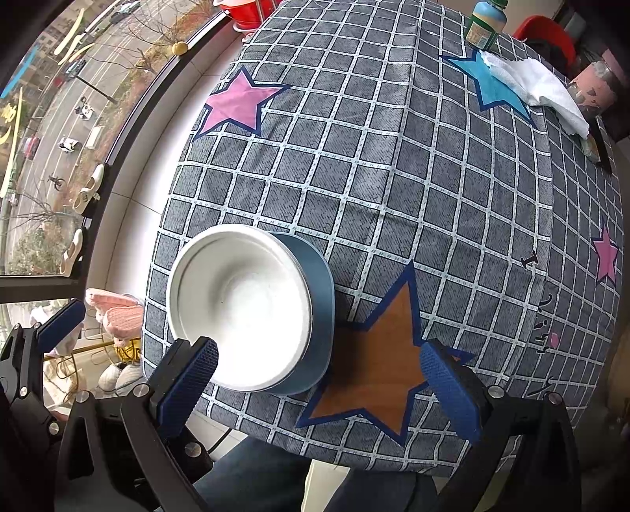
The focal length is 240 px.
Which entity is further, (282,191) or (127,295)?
(127,295)

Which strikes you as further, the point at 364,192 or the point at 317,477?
the point at 317,477

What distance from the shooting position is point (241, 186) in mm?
255

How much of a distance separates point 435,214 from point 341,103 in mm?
171

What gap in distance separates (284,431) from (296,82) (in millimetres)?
452

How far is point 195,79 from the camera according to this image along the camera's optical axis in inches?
38.22

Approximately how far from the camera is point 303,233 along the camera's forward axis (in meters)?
0.246

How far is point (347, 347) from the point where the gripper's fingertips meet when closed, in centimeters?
12.6

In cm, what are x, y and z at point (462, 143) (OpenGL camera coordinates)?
(17.1, 15.0, -22.4)

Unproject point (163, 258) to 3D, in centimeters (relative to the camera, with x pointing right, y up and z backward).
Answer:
(-20.3, 1.5, -27.5)

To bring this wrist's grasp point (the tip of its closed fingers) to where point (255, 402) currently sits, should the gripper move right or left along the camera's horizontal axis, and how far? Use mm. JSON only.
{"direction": "left", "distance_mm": 79}

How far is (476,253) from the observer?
0.225 m

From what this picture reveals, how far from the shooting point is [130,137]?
826 mm

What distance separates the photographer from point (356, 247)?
24.2 cm

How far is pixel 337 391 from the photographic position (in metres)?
0.247

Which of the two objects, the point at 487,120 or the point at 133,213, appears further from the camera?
the point at 133,213

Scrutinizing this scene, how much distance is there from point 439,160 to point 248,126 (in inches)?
9.06

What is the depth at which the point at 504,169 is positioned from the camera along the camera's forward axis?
0.219 m

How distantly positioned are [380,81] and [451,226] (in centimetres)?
20.7

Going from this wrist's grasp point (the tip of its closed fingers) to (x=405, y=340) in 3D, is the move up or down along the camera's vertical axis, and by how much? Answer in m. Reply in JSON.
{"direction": "down", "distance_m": 0.037}

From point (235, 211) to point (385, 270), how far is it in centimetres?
17.4

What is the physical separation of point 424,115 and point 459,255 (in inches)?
6.77

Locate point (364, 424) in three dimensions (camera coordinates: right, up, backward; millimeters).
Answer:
(53, -183, -243)

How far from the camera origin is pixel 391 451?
0.235 metres

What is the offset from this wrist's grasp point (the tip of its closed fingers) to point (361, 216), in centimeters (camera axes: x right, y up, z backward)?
(4.2, 9.0, -11.1)
